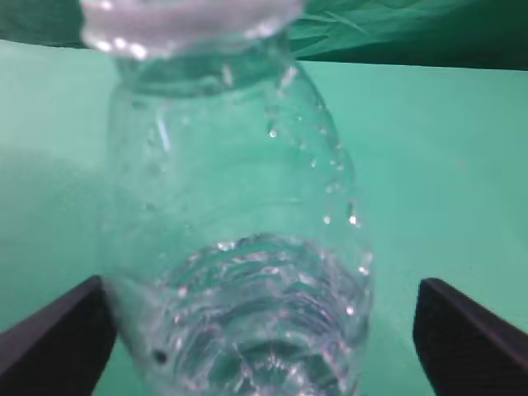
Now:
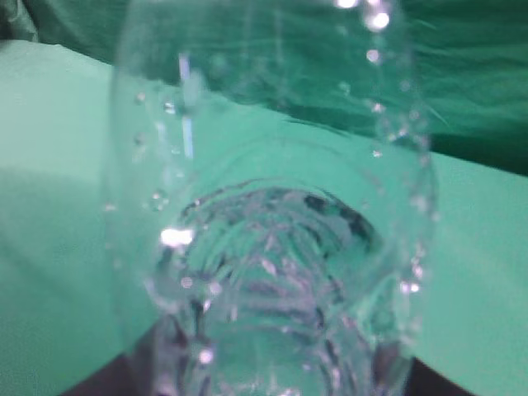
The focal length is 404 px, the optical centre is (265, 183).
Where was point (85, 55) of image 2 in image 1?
[0, 40]
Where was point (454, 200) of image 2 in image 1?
[381, 97]
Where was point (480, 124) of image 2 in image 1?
[396, 27]
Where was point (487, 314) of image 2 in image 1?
[416, 179]
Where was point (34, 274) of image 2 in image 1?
out of view
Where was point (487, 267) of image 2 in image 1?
[413, 144]
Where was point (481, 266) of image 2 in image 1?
[408, 143]
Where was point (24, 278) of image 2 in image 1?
out of view
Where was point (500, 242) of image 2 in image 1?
[424, 123]
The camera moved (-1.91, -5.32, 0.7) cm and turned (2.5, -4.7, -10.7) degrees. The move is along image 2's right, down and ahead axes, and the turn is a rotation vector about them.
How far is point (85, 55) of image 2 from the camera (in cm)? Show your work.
Same point in image 1: (0, 40)
Lens distortion: small
With the camera's turn undone = (0, 40) rotated by (-2.5, 4.7, 10.7) degrees = (76, 25)
Parallax in y = 25 - 55 = -30 px
Pixels from centre = 25 - 183 = -158 px
Depth = (focal length × move down - pixels from centre × move ahead) / parallax = (404 × (-5.32) - (-158) × 0.7) / (-30) = (-2149.28 - (-110.6)) / (-30) = -2038.68 / (-30) = 68.0 cm
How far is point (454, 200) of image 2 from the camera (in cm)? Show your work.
Same point in image 1: (381, 97)
Lens distortion: small
With the camera's turn undone = (381, 97) rotated by (-2.5, 4.7, 10.7) degrees = (429, 140)
Parallax in y = 140 - 200 = -60 px
Pixels from centre = 140 - 183 = -43 px
Depth = (focal length × move down - pixels from centre × move ahead) / parallax = (404 × (-5.32) - (-43) × 0.7) / (-60) = (-2149.28 - (-30.1)) / (-60) = -2119.18 / (-60) = 35.3 cm
